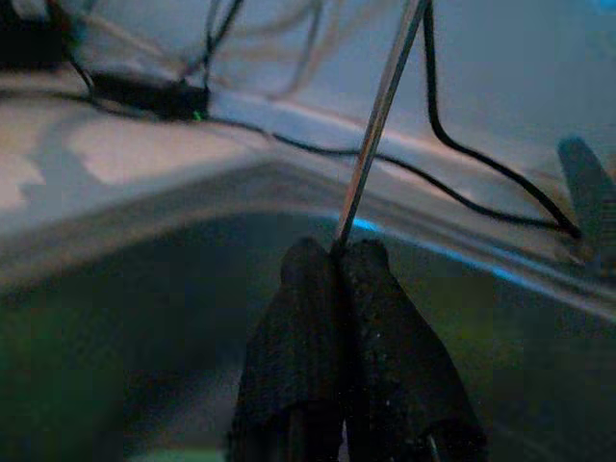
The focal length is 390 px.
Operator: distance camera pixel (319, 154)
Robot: Close to 0.386 m.
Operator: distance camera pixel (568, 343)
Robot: Close to 0.239 m.
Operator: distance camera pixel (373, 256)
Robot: Close to 0.086 m.
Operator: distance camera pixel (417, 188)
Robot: Close to 0.339 m.
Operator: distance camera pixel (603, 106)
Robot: Close to 0.264 m.
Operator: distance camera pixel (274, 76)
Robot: Close to 0.401 m.
